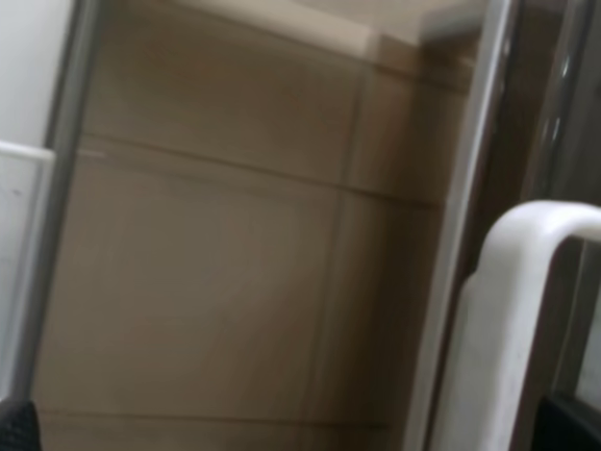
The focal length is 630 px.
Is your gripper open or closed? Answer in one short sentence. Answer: My gripper looks open, with dark tips far apart at the two bottom corners.
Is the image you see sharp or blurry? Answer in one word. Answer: Blurry
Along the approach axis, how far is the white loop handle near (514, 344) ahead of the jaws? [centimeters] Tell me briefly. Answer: 6.9 cm or so.
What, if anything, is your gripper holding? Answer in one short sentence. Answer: My gripper doesn't appear to be holding anything.
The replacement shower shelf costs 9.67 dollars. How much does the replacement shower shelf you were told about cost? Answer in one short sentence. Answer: The replacement shower shelf costs 9.67 dollars.
